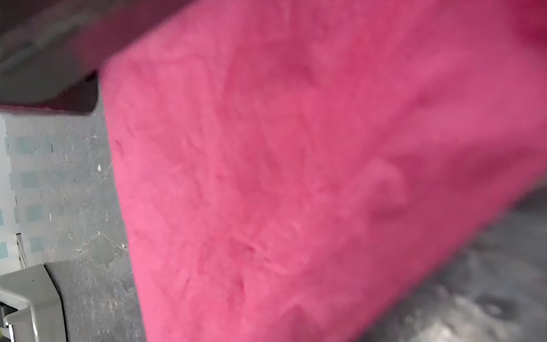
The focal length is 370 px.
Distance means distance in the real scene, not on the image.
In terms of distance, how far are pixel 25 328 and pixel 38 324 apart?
11mm

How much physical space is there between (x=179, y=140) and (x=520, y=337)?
5.9 cm

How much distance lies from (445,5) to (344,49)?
0.011m

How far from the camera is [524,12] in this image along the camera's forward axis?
0.043 m

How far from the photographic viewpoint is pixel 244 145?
0.059 metres

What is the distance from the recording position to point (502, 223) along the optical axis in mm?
46

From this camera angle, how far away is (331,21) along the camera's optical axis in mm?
50

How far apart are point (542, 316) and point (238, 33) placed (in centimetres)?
5.1

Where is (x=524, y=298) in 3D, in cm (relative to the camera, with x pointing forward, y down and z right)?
(4.5, 1.4, 2.8)

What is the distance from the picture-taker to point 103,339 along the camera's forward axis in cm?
19.4

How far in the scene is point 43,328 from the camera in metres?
0.278

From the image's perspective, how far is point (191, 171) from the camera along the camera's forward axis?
0.228 feet

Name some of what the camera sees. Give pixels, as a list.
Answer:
- napkin [302, 187]

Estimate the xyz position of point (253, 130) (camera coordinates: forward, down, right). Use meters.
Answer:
(0.058, -0.006, -0.004)

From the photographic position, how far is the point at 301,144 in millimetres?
54
